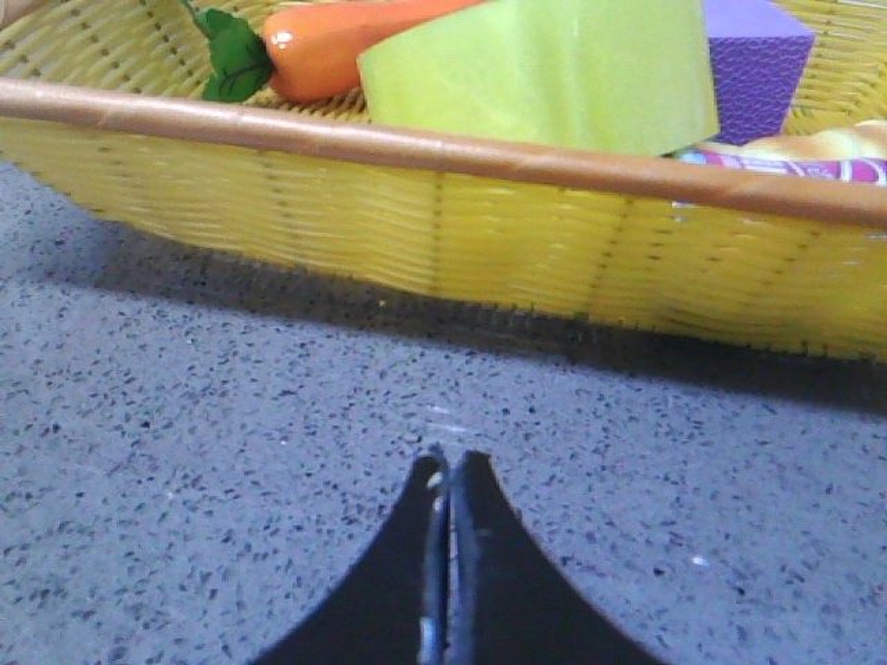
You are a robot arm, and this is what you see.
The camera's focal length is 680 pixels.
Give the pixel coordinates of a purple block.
(x=754, y=64)
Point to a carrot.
(x=348, y=40)
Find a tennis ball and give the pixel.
Not found
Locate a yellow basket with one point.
(x=416, y=223)
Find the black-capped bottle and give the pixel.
Not in frame
